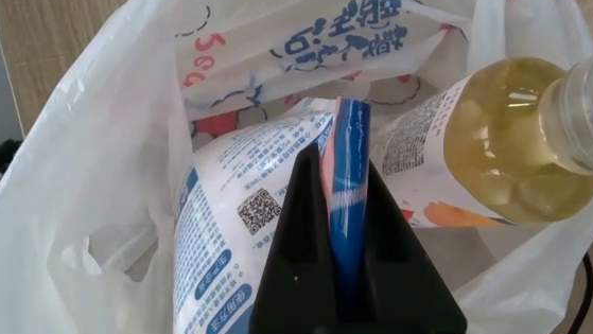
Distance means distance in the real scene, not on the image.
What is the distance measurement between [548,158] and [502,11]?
0.104 m

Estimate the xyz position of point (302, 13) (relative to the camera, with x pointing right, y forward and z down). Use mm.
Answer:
(3, 183, -80)

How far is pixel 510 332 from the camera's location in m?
0.175

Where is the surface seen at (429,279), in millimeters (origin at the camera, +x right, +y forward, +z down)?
(28, 74, 24)

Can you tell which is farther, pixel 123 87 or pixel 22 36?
pixel 22 36

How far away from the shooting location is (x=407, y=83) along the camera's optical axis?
0.882ft

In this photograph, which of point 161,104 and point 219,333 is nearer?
point 219,333

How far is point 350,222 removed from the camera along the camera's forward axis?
0.267ft

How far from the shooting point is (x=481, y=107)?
5.06 inches

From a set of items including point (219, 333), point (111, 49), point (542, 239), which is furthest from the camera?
point (542, 239)

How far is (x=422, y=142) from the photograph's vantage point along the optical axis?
0.152 m

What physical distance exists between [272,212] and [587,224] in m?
0.165

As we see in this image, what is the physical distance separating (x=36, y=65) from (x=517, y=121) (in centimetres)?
25.9

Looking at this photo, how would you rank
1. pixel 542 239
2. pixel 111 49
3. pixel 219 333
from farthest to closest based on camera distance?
pixel 542 239 > pixel 111 49 > pixel 219 333

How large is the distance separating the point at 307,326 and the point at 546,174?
10.2cm

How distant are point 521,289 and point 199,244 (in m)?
0.166

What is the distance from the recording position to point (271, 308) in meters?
0.069

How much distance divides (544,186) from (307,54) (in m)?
0.137

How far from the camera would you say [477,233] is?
0.228 meters

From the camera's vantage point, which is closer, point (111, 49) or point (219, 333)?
point (219, 333)

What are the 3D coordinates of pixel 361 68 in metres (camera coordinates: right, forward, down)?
(0.042, 0.226, -0.064)

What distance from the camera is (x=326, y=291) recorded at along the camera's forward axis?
72 mm

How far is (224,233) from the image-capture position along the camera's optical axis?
115 mm
